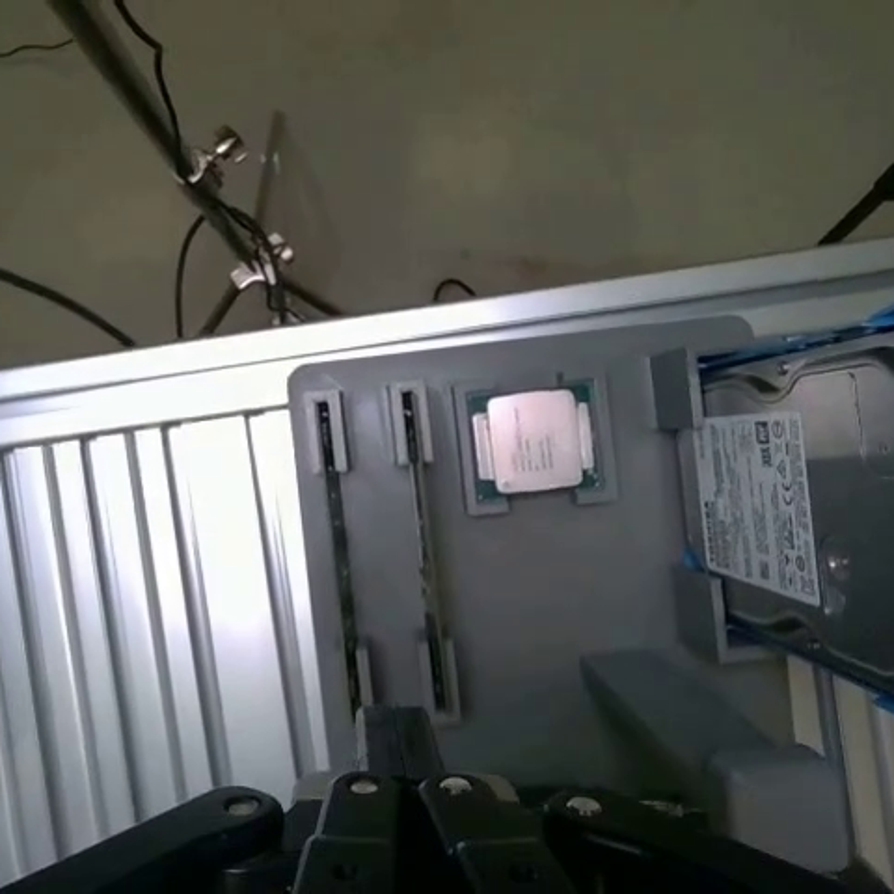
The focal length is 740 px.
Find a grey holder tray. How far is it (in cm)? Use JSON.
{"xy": [546, 613], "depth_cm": 32.5}
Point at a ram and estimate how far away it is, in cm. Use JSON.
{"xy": [343, 559], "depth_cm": 32.4}
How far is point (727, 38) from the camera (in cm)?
115.2
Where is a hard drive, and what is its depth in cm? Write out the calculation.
Location: (805, 524)
Edge pixels: (814, 349), (814, 660)
Size in pixels = 660 - 349 = 311 px
Physical size ≈ 10.1 cm
Depth = focal length × physical size / size in pixels = 740 × 10.1 / 311 = 24.0 cm
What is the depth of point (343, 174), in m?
1.168
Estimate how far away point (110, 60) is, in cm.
35.2
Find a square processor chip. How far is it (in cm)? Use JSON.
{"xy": [535, 444], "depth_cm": 31.2}
